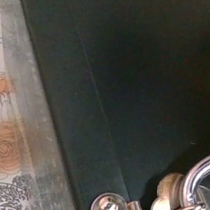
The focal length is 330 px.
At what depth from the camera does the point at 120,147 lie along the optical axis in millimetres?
96

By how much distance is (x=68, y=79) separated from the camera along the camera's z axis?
102 millimetres

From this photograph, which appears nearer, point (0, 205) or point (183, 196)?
point (183, 196)

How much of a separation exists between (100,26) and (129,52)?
1.3 centimetres

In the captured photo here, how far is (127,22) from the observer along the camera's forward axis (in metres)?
0.118

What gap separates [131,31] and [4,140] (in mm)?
185

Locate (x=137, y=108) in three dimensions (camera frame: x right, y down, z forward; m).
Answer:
(0.010, 0.001, 0.104)

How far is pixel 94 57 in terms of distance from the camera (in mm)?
108

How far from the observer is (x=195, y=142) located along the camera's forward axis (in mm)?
103

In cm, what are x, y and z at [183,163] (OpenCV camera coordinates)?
(2.4, 1.8, 9.9)

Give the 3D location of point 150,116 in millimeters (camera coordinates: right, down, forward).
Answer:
(14, 4, 104)

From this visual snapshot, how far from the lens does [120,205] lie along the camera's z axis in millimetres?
87

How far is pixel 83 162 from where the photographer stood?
0.300ft

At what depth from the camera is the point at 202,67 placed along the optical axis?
4.61 inches

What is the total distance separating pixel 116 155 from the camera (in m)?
0.095

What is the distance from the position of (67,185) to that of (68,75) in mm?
33

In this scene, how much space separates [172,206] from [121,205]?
0.014m

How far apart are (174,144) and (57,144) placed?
35 millimetres
